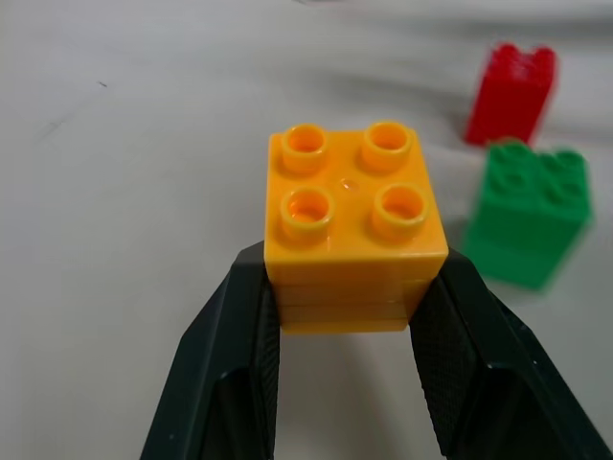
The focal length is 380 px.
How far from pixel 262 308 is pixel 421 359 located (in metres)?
0.04

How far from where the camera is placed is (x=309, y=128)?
80mm

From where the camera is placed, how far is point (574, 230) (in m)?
0.11

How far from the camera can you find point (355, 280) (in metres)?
0.07

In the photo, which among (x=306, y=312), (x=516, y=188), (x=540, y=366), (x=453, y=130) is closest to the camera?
(x=540, y=366)

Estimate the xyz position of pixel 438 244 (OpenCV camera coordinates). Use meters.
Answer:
(0.024, 0.003, 0.069)

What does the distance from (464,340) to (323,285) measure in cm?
2.7

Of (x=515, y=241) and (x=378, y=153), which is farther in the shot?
(x=515, y=241)

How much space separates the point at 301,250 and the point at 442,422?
4.1cm

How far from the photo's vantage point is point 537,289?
133 millimetres

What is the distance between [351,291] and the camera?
7.6 centimetres

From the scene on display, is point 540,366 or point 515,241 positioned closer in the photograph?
point 540,366

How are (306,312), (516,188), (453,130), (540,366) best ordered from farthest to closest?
1. (453,130)
2. (516,188)
3. (306,312)
4. (540,366)

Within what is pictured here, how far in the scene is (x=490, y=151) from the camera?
13.0 centimetres

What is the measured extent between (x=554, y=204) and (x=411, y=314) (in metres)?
0.06

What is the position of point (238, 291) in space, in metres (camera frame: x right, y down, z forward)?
(-0.013, 0.011, 0.070)

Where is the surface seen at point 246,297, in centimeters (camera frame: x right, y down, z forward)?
(-1.1, 1.2, 6.9)

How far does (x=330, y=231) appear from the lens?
7.1cm

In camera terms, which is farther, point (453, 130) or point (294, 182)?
point (453, 130)

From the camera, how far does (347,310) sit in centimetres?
8.2

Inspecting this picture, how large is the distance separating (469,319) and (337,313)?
0.03m

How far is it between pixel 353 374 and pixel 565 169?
9.3 centimetres

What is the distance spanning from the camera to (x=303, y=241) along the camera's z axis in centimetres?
6.9
